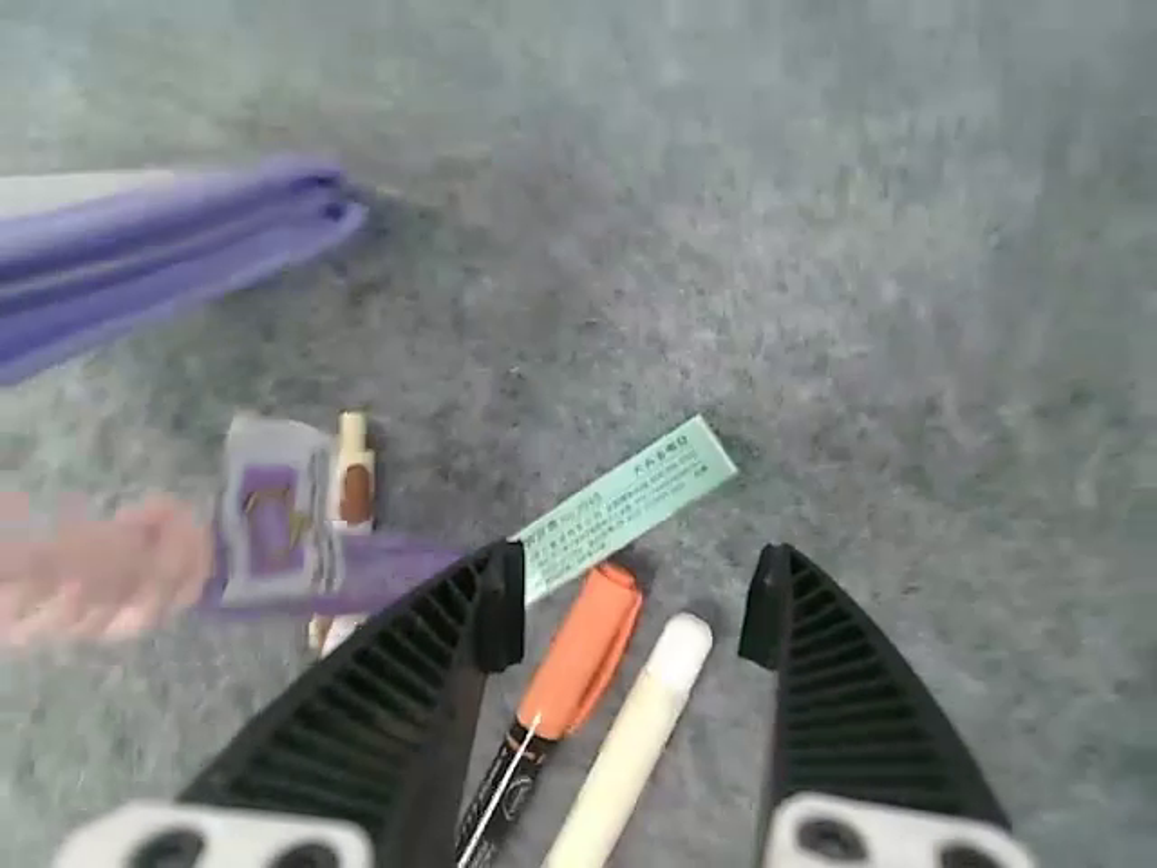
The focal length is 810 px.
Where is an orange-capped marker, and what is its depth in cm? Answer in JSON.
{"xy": [573, 671], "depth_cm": 18.6}
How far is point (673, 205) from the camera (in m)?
0.213
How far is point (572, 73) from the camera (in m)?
0.227
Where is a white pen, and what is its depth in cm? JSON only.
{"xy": [624, 769], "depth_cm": 18.2}
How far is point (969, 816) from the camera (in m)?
0.079
